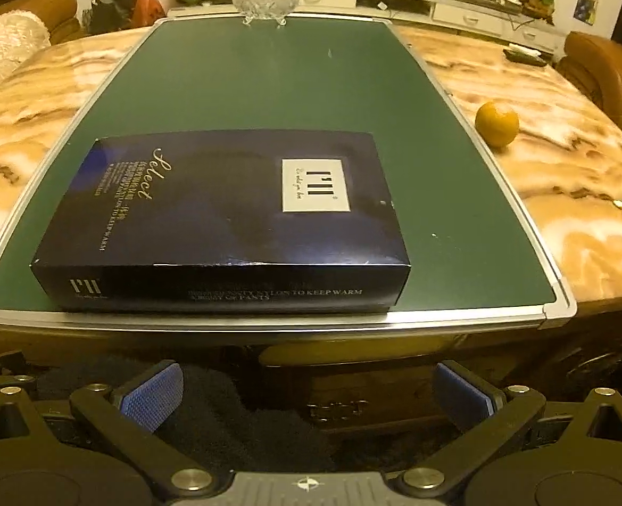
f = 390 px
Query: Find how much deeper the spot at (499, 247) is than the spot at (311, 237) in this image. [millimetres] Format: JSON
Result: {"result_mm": 90}
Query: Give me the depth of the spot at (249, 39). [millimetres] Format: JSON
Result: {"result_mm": 702}
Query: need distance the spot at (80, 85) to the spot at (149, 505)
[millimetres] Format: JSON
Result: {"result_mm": 756}
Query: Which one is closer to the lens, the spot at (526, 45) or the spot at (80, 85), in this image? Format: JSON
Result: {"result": "spot at (80, 85)"}
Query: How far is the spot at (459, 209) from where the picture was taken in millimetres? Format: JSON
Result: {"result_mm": 391}
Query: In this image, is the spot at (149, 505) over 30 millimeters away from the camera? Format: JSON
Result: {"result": true}
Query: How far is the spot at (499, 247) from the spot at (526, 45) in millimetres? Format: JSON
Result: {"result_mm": 2360}
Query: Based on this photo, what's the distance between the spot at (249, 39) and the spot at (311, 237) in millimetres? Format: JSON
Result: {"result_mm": 612}
